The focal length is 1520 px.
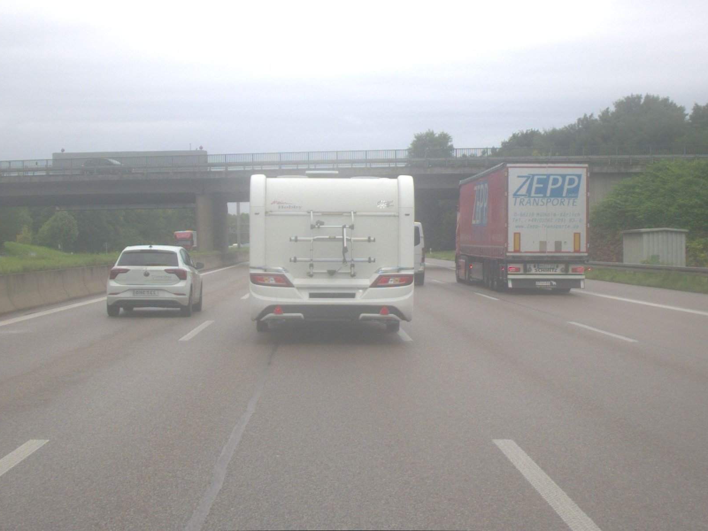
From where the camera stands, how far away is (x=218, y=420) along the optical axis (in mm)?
13046

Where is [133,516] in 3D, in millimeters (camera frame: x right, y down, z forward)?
(-1205, 1358, 8267)

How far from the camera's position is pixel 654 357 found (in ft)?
67.4

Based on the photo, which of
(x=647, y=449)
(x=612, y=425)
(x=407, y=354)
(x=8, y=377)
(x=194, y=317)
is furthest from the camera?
(x=194, y=317)

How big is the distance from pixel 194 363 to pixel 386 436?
753 centimetres

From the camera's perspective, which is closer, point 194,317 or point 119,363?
point 119,363

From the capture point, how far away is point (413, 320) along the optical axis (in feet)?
69.4

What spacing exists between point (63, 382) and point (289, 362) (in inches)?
151

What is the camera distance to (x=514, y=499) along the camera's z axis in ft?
29.7

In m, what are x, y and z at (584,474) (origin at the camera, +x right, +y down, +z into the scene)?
(1.52, 1.36, 9.98)

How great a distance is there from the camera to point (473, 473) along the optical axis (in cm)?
1007

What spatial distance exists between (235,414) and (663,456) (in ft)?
13.4

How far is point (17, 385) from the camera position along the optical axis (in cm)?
1575

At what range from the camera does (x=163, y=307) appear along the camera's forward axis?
2875cm

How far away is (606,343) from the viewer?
23830 mm

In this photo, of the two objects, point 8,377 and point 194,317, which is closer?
point 8,377

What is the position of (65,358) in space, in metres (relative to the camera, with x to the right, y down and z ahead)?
(-3.70, 1.19, 19.42)

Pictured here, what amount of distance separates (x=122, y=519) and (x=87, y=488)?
3.67ft

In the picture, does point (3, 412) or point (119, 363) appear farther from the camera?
point (119, 363)

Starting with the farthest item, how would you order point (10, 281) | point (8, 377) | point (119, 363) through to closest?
point (10, 281) > point (119, 363) > point (8, 377)

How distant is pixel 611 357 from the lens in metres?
20.6

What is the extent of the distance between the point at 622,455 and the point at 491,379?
21.6ft

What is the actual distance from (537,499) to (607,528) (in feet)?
3.67
